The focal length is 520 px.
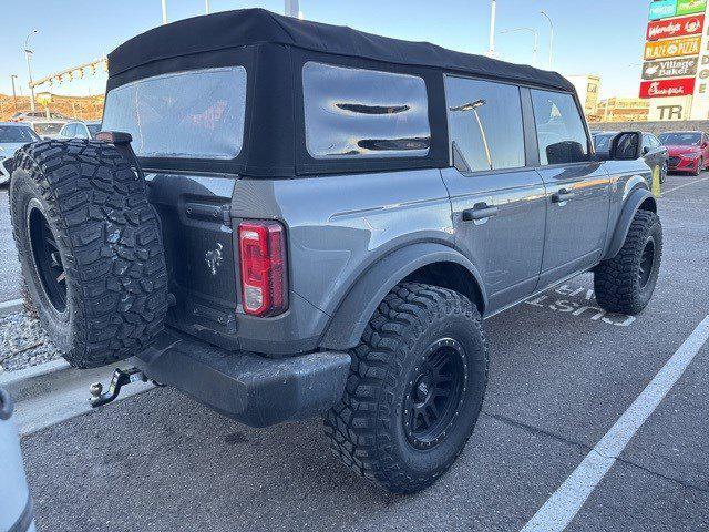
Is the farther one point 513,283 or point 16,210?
point 513,283

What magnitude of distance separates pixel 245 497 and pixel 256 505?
0.09 meters

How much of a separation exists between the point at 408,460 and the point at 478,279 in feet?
3.21

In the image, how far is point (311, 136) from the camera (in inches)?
80.3

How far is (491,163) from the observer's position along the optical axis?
297 centimetres

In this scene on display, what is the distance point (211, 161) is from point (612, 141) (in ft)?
10.7

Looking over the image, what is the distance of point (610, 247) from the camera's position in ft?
14.0

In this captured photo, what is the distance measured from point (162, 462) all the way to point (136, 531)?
1.56 feet

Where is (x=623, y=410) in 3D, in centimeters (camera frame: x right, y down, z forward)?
(160, 86, 310)

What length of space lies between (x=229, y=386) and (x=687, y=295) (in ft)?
16.8

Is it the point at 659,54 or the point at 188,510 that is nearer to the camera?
the point at 188,510

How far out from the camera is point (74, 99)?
7681 cm

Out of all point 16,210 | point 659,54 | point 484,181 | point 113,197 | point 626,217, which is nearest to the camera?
point 113,197

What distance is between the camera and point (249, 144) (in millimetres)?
1934

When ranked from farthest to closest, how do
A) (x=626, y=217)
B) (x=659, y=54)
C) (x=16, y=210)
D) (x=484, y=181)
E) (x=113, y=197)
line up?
(x=659, y=54) → (x=626, y=217) → (x=484, y=181) → (x=16, y=210) → (x=113, y=197)

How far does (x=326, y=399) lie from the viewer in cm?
203

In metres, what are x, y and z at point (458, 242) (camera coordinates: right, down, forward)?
(0.52, -0.12, 2.62)

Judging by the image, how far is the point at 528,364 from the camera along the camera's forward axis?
3.77m

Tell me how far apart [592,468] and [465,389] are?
0.75 metres

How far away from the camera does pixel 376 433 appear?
2.12 metres

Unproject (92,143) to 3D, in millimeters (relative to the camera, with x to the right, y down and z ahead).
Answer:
(-1032, -482, 2053)

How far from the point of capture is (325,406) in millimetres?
2035

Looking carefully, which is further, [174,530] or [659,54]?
[659,54]
